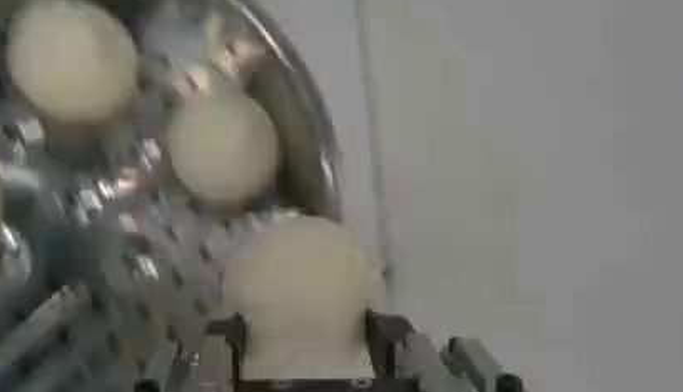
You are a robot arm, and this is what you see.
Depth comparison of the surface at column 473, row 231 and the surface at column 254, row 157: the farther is the surface at column 473, row 231.
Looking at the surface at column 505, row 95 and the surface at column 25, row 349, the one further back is the surface at column 505, row 95.
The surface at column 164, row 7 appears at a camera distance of 350 millimeters.
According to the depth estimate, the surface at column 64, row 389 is 277 millimeters from the camera.
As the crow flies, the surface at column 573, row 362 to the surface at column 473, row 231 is 144 millimeters.
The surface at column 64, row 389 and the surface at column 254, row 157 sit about 170 millimeters from each other.
